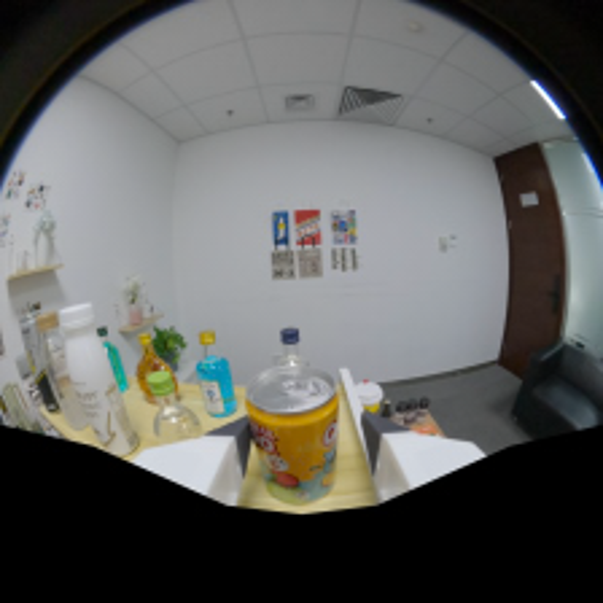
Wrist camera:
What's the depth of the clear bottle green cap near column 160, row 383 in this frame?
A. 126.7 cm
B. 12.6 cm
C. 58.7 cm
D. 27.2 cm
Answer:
B
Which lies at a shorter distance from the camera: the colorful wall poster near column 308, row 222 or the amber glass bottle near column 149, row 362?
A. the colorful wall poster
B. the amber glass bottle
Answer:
B
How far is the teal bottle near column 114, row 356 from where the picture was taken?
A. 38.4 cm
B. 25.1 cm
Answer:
B
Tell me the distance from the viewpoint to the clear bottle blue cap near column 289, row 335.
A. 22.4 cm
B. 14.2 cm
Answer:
A
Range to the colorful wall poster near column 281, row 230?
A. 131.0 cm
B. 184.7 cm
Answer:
B
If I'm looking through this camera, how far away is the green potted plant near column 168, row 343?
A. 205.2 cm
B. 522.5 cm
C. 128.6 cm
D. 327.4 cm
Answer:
C
